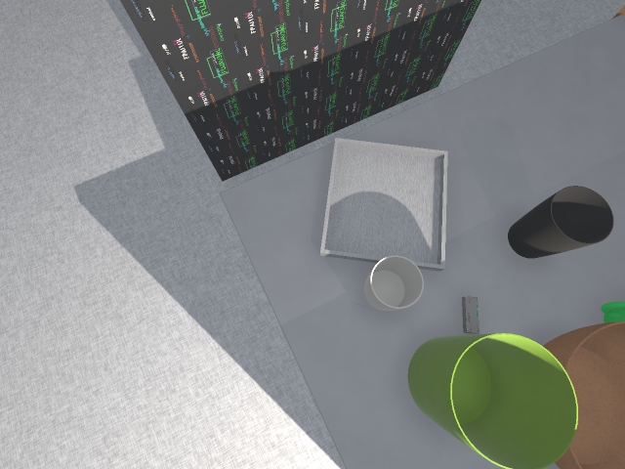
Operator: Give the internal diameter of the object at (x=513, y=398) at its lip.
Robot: 12.9 cm
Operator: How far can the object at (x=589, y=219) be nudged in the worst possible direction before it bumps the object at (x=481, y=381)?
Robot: 16.7 cm
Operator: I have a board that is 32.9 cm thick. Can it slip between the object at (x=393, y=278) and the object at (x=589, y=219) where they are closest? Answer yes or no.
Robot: no
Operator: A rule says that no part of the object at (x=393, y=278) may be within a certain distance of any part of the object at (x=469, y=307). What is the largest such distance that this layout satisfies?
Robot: 9.2 cm
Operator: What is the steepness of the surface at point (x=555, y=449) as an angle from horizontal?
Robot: 90 deg
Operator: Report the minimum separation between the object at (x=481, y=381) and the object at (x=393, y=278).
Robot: 6.2 cm
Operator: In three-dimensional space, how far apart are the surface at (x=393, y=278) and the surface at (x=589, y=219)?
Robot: 29.9 cm
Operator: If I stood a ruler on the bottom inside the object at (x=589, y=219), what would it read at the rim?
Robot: 12.3 cm
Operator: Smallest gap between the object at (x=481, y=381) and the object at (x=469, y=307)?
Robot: 1.2 cm
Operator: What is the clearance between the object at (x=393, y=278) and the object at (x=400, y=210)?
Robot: 0.9 cm
